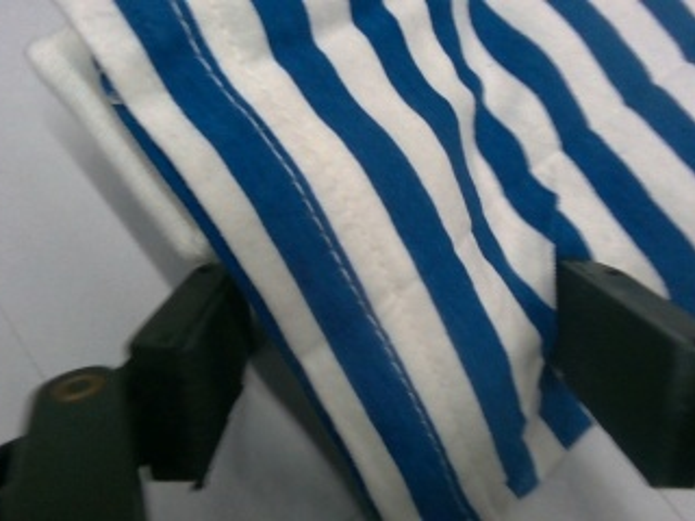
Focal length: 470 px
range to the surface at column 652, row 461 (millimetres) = 63
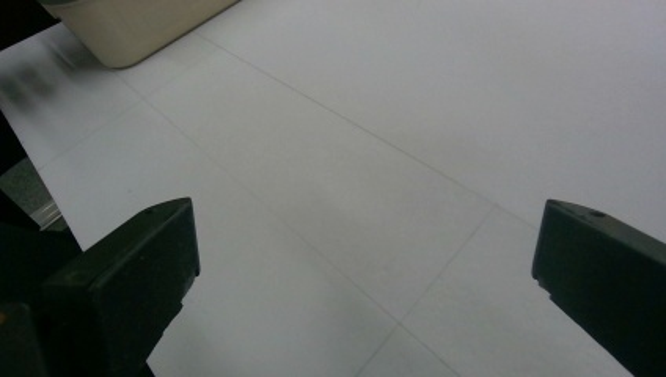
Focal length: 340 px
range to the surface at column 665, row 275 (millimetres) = 60
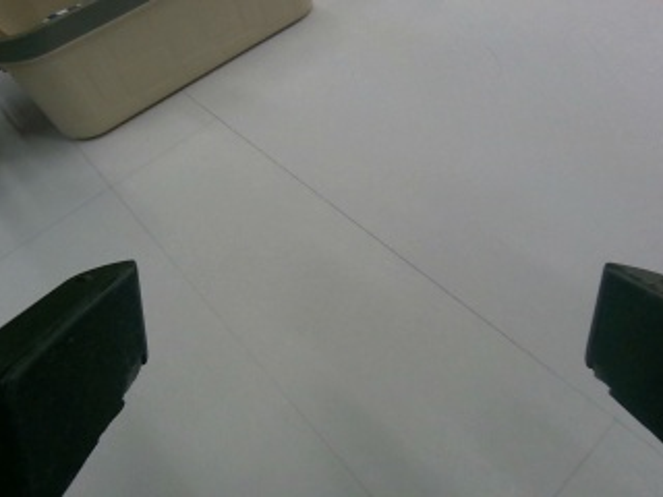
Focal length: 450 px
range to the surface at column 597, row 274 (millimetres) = 220
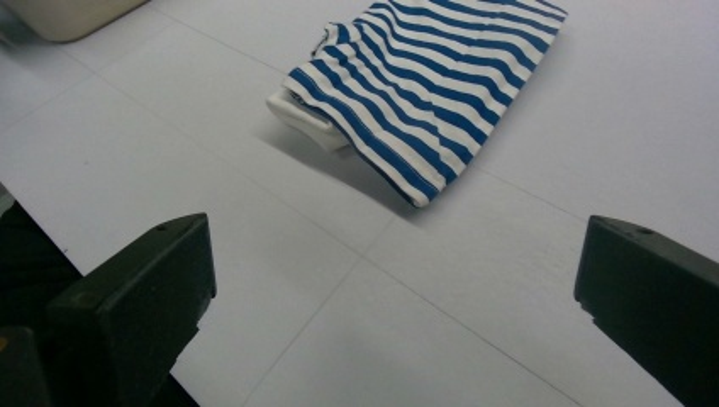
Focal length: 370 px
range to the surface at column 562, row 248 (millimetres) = 204
